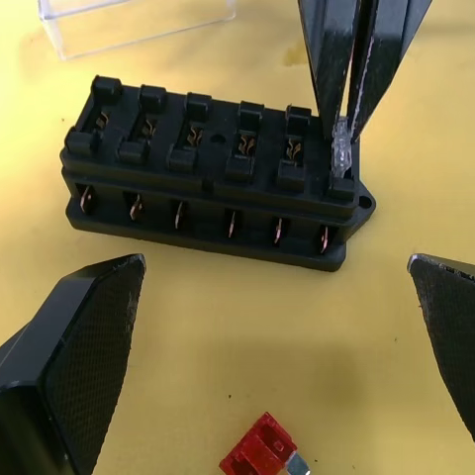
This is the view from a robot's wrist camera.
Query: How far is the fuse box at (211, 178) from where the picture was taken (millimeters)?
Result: That's 119 millimeters.
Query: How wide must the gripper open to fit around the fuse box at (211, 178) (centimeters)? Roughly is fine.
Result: Something like 5 centimeters.
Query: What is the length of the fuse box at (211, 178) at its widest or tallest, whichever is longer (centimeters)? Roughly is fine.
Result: It comes to about 11 centimeters.
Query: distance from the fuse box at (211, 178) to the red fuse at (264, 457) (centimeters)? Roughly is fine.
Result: Straight line: 8 centimeters.
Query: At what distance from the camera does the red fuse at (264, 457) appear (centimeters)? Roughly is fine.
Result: Around 11 centimeters.
